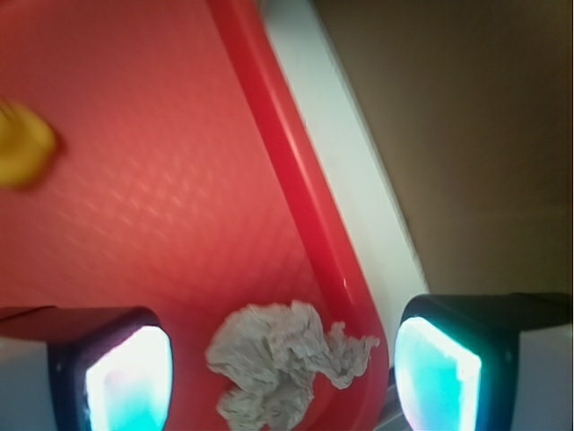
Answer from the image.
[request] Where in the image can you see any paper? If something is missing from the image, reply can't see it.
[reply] (282, 363)
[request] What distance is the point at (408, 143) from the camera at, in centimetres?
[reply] Around 14.4 centimetres
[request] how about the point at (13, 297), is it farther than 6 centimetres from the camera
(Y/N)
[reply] Y
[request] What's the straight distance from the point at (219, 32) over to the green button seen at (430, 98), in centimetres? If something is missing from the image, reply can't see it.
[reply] can't see it
